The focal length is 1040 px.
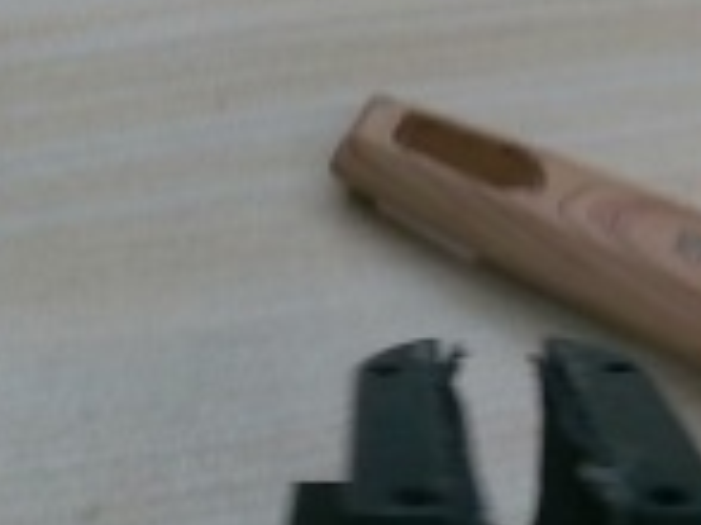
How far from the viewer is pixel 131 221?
0.652 feet

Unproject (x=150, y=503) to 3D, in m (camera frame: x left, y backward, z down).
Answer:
(0.035, -0.182, 0.043)

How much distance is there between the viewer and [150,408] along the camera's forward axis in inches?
7.44

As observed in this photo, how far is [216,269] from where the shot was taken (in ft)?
0.646

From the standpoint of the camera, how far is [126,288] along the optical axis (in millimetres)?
194

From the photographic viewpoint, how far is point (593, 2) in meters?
0.228

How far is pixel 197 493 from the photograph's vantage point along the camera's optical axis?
183mm

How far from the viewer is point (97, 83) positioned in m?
0.211

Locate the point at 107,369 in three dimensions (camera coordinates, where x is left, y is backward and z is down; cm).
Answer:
(4.4, -19.0, 2.0)

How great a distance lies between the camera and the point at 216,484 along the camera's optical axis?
0.184m

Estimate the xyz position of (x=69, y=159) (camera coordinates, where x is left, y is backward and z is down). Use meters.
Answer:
(0.053, -0.203, -0.019)

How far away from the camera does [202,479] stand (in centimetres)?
18.4
